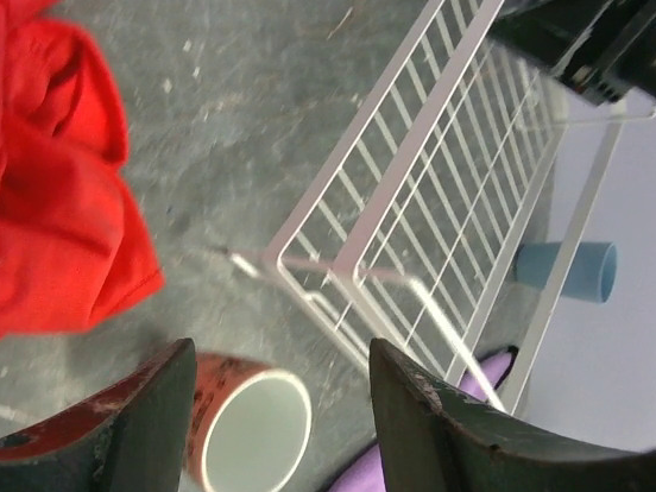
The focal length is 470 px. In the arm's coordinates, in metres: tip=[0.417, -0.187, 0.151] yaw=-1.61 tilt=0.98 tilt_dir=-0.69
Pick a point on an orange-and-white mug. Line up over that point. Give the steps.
Orange-and-white mug: at (252, 409)
Spot straight below the gripper: (128, 296)
Offset right in the picture ≈ 0.051 m
Offset up in the picture ≈ -0.064 m
Picture right, in the arm's axes = (cos(yaw), sin(yaw)) = (cos(-1.61), sin(-1.61)) = (-0.039, -0.999)
Picture up, in the arm's axes = (-sin(yaw), cos(yaw)) = (0.999, -0.039)
Move = offset right * picture right + offset up * picture up = 0.051 * (-0.039, -0.999) + (-0.064) * (0.999, -0.039) = (-0.066, -0.048) m
Target = tip + move = (0.417, -0.187) + (-0.066, -0.048) = (0.351, -0.235) m
Length of the move = sqrt((-0.066)^2 + (-0.048)^2) = 0.082 m
Lined up to begin with (within 0.02 m)? 0.082 >= 0.02, so no
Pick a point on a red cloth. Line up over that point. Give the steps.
Red cloth: at (25, 237)
Spot straight below the gripper: (128, 296)
Offset right in the picture ≈ -0.049 m
Offset up in the picture ≈ 0.033 m
Picture right, in the arm's axes = (cos(yaw), sin(yaw)) = (cos(-1.61), sin(-1.61)) = (-0.039, -0.999)
Picture up, in the arm's axes = (-sin(yaw), cos(yaw)) = (0.999, -0.039)
Move = offset right * picture right + offset up * picture up = -0.049 * (-0.039, -0.999) + 0.033 * (0.999, -0.039) = (0.035, 0.048) m
Target = tip + move = (0.417, -0.187) + (0.035, 0.048) = (0.452, -0.139) m
Length of the move = sqrt(0.035^2 + 0.048^2) = 0.059 m
Lined up to begin with (within 0.02 m)? 0.059 >= 0.02, so no
